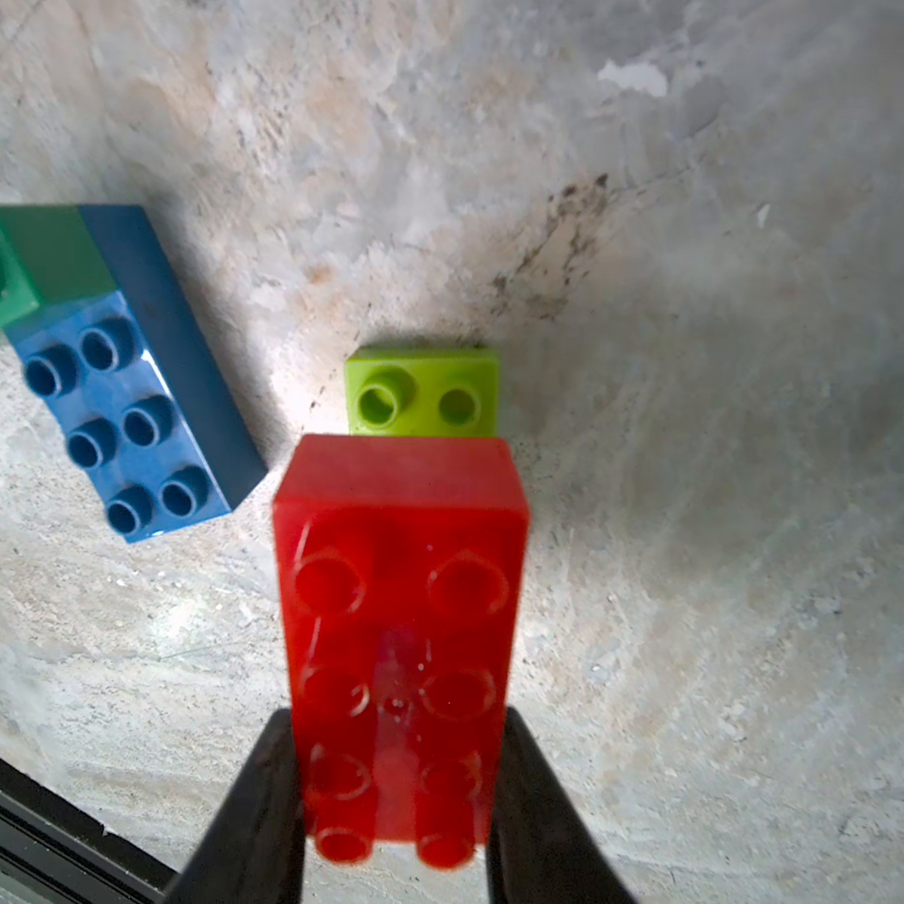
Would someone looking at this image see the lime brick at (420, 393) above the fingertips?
Yes.
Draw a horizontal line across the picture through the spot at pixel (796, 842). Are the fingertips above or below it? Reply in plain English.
The fingertips appear above the spot at pixel (796, 842) in the picture.
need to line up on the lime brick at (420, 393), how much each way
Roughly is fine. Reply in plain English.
It needs 0 inches to the right and 2 inches up.
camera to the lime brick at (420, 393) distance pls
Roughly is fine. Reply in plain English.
It's roughly 4 inches from the lens.
